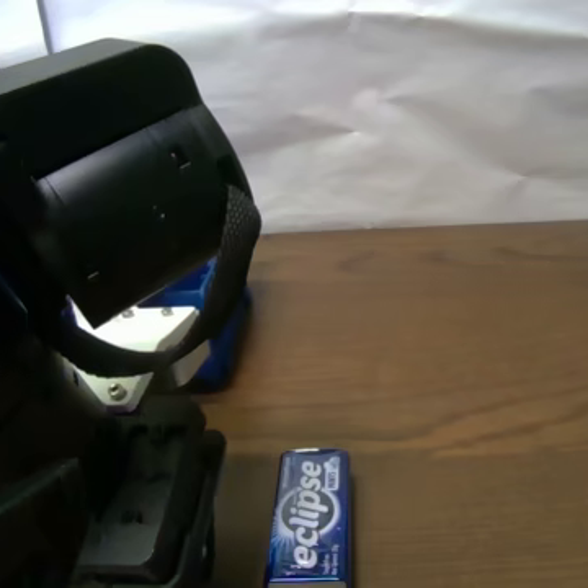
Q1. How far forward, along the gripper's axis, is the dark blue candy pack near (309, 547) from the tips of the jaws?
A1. 0.086 m

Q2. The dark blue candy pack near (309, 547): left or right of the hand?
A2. left

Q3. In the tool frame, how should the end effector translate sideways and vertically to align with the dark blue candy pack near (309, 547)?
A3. left 0.018 m; down 0.141 m

